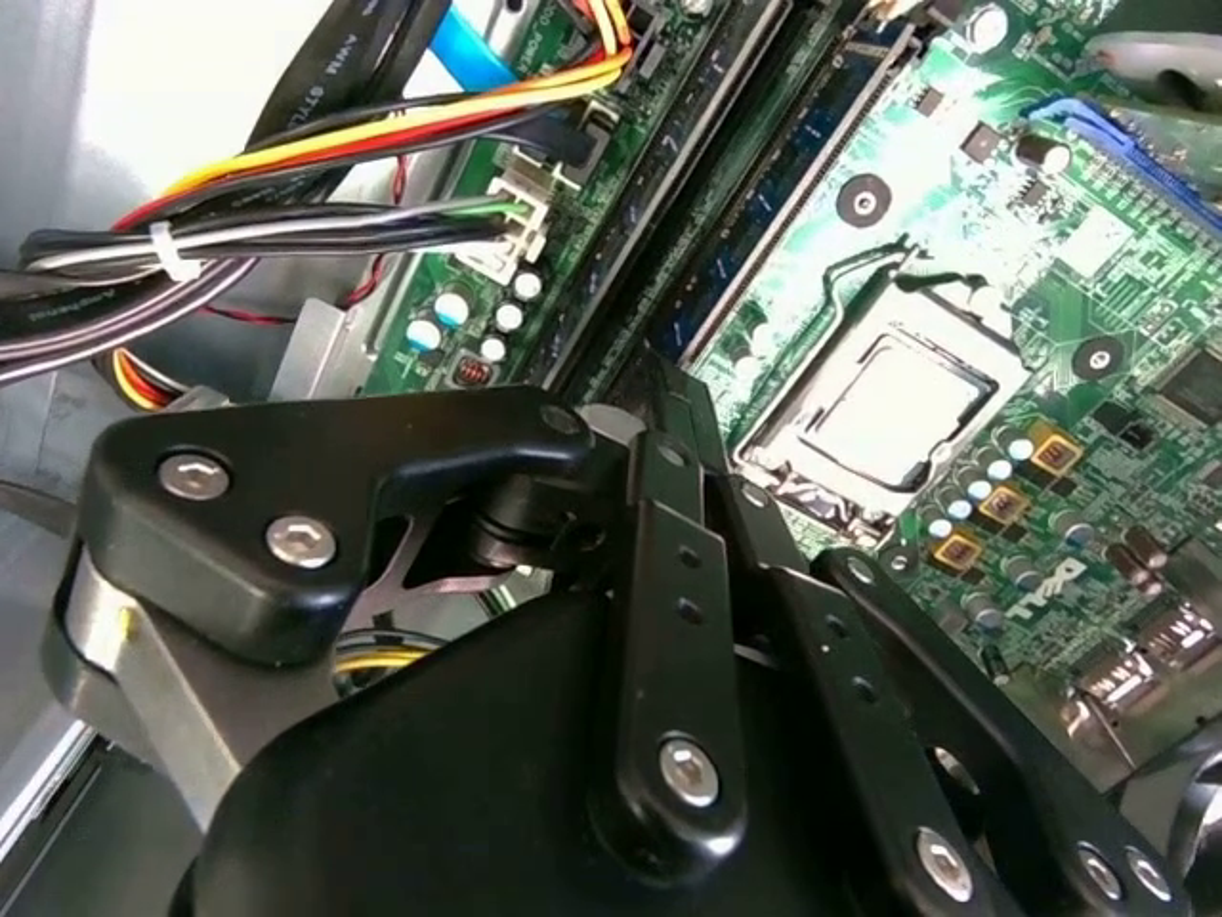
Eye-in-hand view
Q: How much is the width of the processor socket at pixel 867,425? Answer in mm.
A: Roughly 64 mm
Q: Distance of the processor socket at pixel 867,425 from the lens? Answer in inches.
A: Roughly 7.5 in
